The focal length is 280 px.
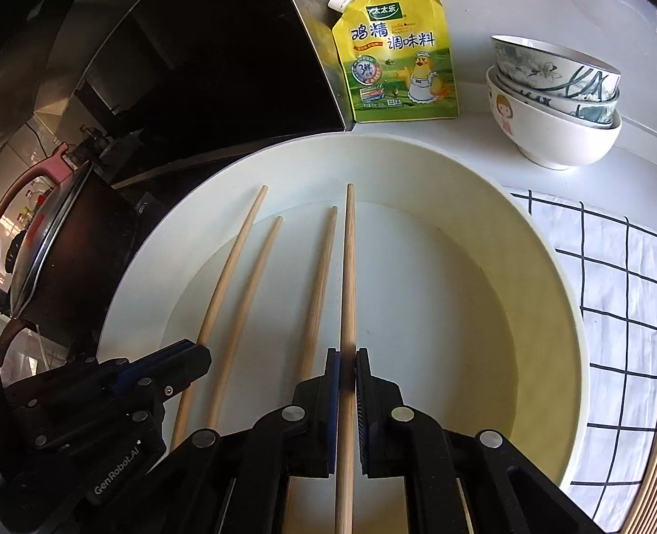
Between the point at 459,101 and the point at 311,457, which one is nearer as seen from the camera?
the point at 311,457

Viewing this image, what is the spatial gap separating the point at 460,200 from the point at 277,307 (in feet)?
0.427

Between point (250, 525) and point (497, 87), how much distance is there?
28.1 cm

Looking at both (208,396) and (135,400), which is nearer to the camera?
(135,400)

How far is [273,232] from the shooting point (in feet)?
0.710

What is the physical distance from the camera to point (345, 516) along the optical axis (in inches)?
3.21

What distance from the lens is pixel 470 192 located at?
127mm

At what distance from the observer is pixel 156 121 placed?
358mm

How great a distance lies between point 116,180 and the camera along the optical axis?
57.2 centimetres

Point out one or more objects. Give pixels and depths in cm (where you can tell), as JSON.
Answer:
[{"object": "yellow seasoning pouch", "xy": [395, 59], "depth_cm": 24.0}, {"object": "checked cloth", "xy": [620, 266]}, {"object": "large white plate", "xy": [569, 302], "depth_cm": 7.5}]

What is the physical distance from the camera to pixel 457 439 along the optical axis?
0.205ft

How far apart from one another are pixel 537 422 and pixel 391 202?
158mm

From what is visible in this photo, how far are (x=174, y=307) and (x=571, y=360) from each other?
0.885 ft

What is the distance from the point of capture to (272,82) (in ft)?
0.857

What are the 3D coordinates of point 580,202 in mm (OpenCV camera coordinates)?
(194, -57, 150)

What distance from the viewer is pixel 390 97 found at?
0.272 m

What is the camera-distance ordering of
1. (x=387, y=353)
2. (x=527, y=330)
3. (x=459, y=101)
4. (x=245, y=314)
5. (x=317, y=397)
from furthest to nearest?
(x=459, y=101), (x=245, y=314), (x=387, y=353), (x=527, y=330), (x=317, y=397)

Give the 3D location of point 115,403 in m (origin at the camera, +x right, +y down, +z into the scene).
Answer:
(-0.088, 0.051, 0.080)
